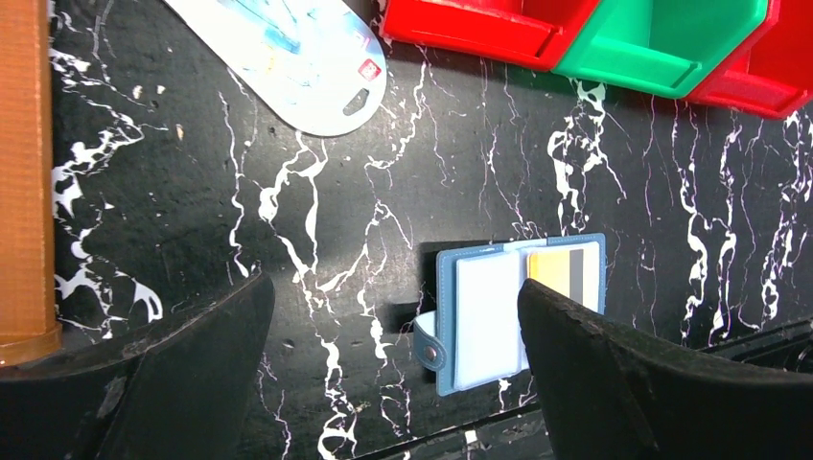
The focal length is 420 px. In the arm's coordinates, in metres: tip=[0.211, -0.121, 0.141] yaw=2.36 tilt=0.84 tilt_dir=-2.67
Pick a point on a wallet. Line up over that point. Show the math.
Wallet: at (467, 344)
Where the gripper would land: (329, 244)
Offset right in the image ~ 0.092 m
Offset up in the image ~ -0.071 m
Image right, in the arm's axes = (cos(yaw), sin(yaw)) = (cos(2.36), sin(2.36)) = (-0.710, 0.704)
Image up, in the arm's axes = (-sin(yaw), cos(yaw)) = (-0.704, -0.710)
Move = offset right * image right + offset up * image up = 0.092 * (-0.710, 0.704) + (-0.071) * (-0.704, -0.710) = (-0.015, 0.115) m
New position = tip + move = (0.211, -0.121) + (-0.015, 0.115) = (0.196, -0.006) m
Length of the move = sqrt((-0.015)**2 + 0.115**2) = 0.116 m
Lined up already (within 0.02 m)? 0.116 >= 0.02, so no
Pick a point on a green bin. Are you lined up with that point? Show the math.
Green bin: at (667, 57)
Where the gripper would land: (329, 244)
Offset right in the image ~ 0.229 m
Offset up in the image ~ 0.129 m
Image right, in the arm's axes = (cos(yaw), sin(yaw)) = (cos(2.36), sin(2.36)) = (-0.710, 0.704)
Image up, in the arm's axes = (-sin(yaw), cos(yaw)) = (-0.704, -0.710)
Move = offset right * image right + offset up * image up = 0.229 * (-0.710, 0.704) + 0.129 * (-0.704, -0.710) = (-0.253, 0.070) m
New position = tip + move = (0.211, -0.121) + (-0.253, 0.070) = (-0.042, -0.051) m
Length of the move = sqrt((-0.253)**2 + 0.070**2) = 0.263 m
Lined up (within 0.02 m)? 0.263 >= 0.02, so no
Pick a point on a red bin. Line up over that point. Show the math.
Red bin: at (521, 33)
Where the gripper would land: (329, 244)
Offset right in the image ~ 0.109 m
Offset up in the image ~ 0.129 m
Image right, in the arm's axes = (cos(yaw), sin(yaw)) = (cos(2.36), sin(2.36)) = (-0.710, 0.704)
Image up, in the arm's axes = (-sin(yaw), cos(yaw)) = (-0.704, -0.710)
Move = offset right * image right + offset up * image up = 0.109 * (-0.710, 0.704) + 0.129 * (-0.704, -0.710) = (-0.168, -0.015) m
New position = tip + move = (0.211, -0.121) + (-0.168, -0.015) = (0.043, -0.136) m
Length of the move = sqrt((-0.168)**2 + (-0.015)**2) = 0.169 m
Lined up already (within 0.02 m)? 0.169 >= 0.02, so no
